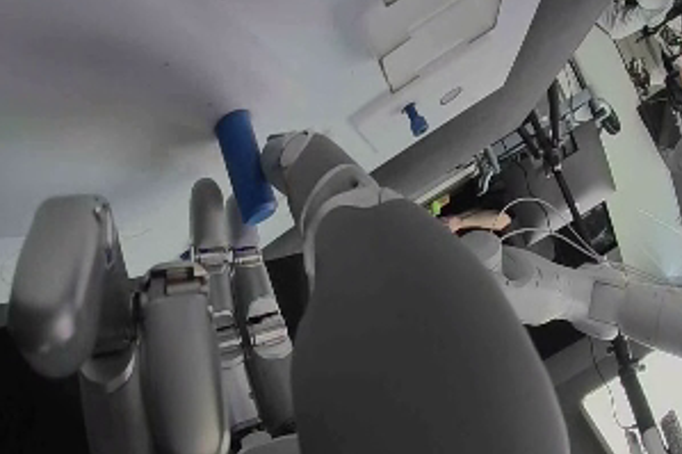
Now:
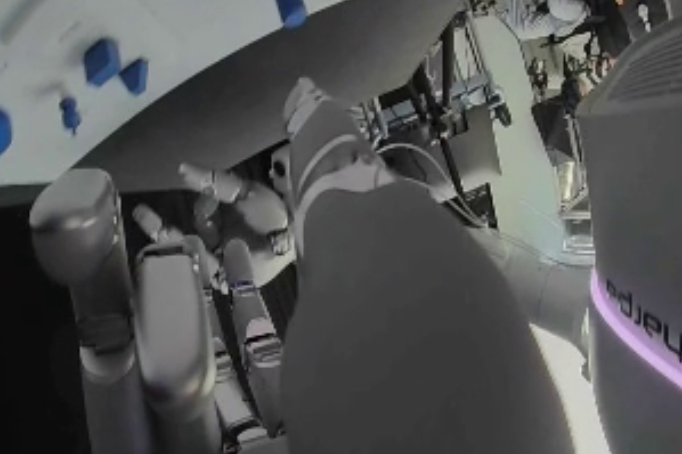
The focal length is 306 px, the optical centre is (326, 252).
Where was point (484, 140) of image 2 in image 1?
[595, 156]
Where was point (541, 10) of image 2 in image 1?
[630, 3]
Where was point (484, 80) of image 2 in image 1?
[588, 96]
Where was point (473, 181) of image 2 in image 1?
[588, 202]
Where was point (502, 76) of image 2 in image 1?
[604, 85]
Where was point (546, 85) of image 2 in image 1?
[648, 83]
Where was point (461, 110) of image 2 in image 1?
[569, 131]
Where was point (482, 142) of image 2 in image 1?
[593, 159]
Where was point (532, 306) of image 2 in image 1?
[650, 330]
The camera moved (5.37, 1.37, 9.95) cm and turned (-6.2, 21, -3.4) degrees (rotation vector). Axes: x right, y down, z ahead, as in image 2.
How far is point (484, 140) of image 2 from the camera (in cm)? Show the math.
In image 1: (595, 156)
Lens distortion: too large to triangulate
Estimated depth ≈ 155.2 cm
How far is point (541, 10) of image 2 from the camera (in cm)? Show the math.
In image 1: (630, 3)
Lens distortion: too large to triangulate
Estimated depth ≈ 182.3 cm
